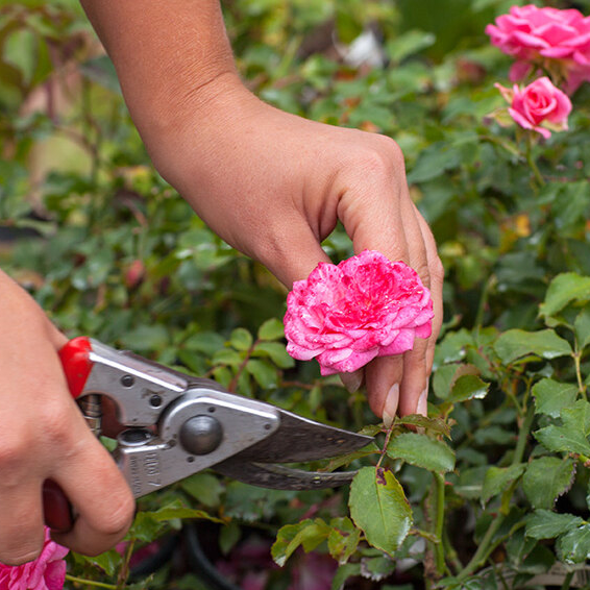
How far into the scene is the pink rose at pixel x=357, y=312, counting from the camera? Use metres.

0.485 meters.

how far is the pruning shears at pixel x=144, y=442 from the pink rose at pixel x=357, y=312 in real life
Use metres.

0.092 meters.

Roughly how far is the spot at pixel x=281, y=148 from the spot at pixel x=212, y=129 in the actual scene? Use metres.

0.035 meters.

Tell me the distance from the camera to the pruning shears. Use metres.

0.514 meters.

